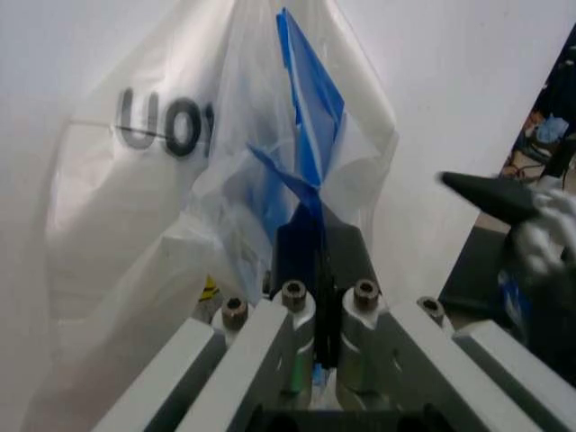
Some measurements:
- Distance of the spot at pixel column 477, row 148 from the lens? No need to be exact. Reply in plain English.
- That's 48 cm.
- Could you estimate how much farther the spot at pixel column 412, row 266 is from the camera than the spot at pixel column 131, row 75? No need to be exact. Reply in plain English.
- Looks like 34 cm.
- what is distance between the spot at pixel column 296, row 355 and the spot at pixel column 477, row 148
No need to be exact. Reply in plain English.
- I'd say 51 cm.
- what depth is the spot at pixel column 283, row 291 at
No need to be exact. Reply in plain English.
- I'd estimate 9 cm.
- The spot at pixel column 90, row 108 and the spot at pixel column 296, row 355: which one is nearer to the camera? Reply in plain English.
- The closer one is the spot at pixel column 296, row 355.
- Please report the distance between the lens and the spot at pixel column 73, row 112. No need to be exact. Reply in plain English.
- Depth: 22 cm.
